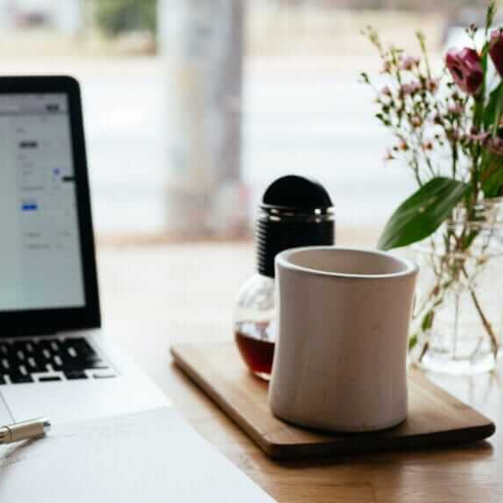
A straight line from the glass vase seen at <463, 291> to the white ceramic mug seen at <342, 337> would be 18.4 centimetres long.
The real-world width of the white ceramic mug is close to 7.8 centimetres.
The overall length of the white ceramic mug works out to 11.3 centimetres.
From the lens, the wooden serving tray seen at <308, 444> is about 93.1 centimetres away.
